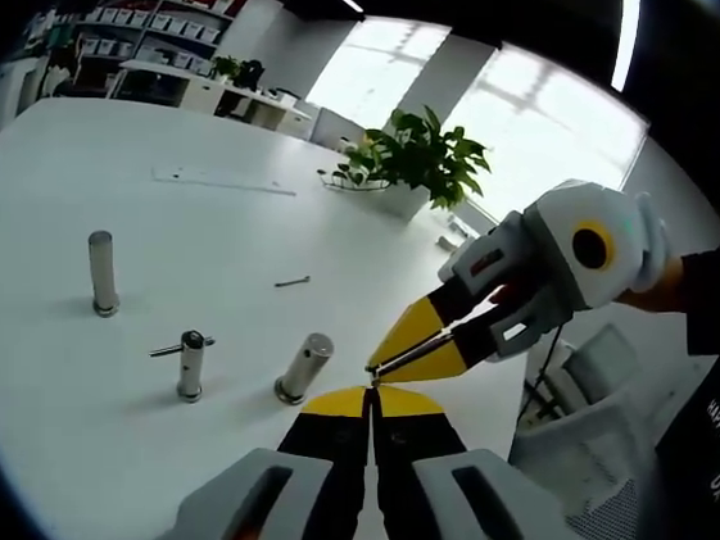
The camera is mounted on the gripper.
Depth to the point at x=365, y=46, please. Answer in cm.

It's about 303.0 centimeters away.

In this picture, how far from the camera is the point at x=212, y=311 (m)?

Close to 0.213 meters.

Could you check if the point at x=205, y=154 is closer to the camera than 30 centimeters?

nope

